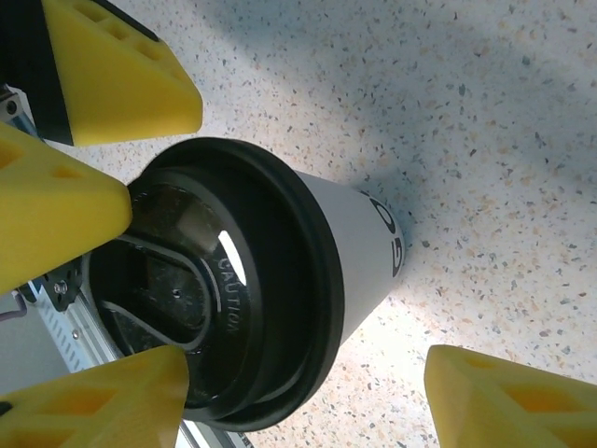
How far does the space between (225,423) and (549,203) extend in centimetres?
15.2

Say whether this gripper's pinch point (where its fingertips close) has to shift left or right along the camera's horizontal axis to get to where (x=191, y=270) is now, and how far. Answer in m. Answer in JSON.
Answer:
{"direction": "left", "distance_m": 0.030}

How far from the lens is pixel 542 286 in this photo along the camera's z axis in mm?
157

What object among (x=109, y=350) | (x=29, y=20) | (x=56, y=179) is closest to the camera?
(x=56, y=179)

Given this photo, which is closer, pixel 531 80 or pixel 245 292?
pixel 245 292

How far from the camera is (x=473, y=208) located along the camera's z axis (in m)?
0.169

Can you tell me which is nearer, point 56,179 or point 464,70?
point 56,179

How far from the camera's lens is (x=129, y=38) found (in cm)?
13.7

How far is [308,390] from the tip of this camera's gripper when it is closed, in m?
0.008

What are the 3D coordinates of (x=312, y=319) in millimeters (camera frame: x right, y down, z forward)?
(3, 24, 95)

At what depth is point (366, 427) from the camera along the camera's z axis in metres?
0.206

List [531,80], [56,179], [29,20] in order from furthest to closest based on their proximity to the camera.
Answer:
[531,80], [29,20], [56,179]

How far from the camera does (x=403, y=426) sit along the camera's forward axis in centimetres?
19.4

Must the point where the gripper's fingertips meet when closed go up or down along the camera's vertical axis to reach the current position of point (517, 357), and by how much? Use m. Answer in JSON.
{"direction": "down", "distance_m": 0.024}

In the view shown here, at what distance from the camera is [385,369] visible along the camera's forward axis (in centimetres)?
19.8

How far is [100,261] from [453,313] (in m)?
0.154

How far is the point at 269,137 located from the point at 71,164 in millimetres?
154

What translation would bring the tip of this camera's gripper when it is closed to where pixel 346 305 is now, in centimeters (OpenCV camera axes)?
(1.2, -1.2, 1.2)

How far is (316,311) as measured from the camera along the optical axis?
94 millimetres

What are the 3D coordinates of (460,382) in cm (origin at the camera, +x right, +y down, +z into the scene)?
(3.3, 3.1, 7.4)

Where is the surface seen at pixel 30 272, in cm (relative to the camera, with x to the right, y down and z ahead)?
(-6.3, 1.0, 8.5)

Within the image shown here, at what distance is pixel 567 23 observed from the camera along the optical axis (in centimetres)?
14.6

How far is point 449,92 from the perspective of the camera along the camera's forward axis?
0.563 ft

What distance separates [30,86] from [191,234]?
10.6 cm

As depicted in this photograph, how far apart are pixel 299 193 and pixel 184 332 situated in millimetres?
51

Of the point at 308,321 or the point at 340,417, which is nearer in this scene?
the point at 308,321

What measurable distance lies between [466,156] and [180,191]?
0.134 metres
